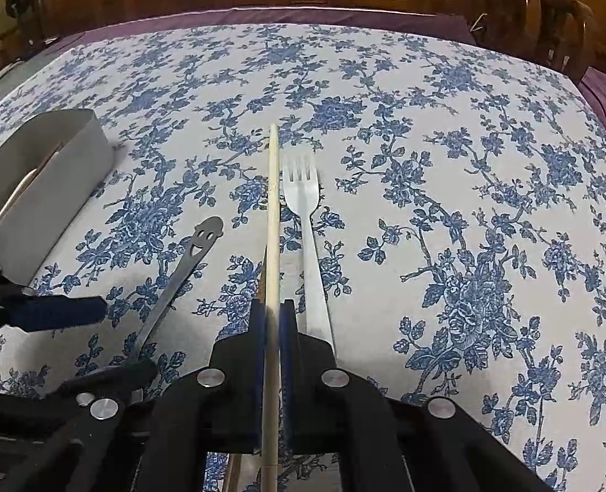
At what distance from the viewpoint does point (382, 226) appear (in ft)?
0.720

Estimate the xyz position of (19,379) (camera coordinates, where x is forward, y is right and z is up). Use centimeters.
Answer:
(15.2, -18.1, -9.2)

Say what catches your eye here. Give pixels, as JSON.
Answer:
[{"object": "pale chopstick", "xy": [272, 208]}]

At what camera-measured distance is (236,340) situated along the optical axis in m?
0.097

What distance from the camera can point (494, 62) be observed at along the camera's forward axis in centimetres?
39.4

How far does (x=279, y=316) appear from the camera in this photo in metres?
0.116

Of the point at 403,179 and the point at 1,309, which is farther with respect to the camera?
the point at 403,179

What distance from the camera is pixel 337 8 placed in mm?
895

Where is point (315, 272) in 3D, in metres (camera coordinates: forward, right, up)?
(0.194, 0.007, -0.015)

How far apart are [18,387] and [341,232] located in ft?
0.789

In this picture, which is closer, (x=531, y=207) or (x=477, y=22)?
(x=531, y=207)

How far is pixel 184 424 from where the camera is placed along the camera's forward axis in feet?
0.203

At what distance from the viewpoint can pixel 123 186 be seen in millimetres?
256

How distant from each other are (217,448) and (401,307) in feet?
0.462

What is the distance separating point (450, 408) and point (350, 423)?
2.5 cm

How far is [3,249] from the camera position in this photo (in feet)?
0.556

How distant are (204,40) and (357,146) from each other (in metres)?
0.380

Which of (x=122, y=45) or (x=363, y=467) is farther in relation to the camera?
(x=122, y=45)
